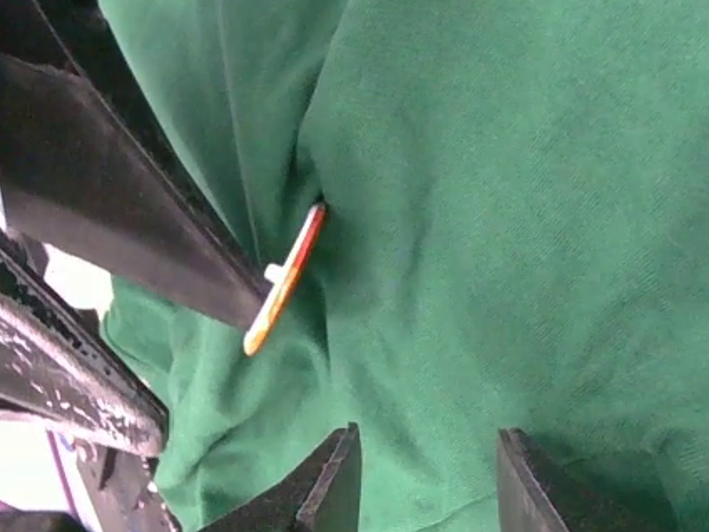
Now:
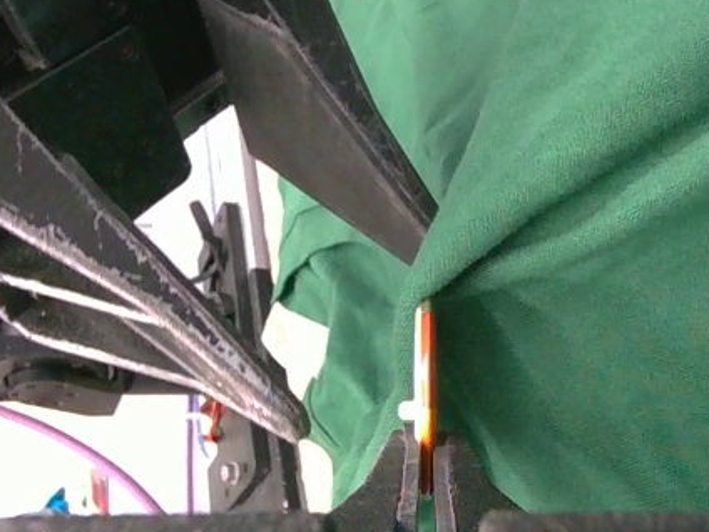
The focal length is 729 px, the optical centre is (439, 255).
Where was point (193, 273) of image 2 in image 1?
hidden
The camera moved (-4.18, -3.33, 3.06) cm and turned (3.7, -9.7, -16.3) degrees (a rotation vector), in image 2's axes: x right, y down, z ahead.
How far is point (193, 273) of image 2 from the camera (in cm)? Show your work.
Match in image 1: hidden, so can't triangulate
Estimated depth ≈ 54.0 cm
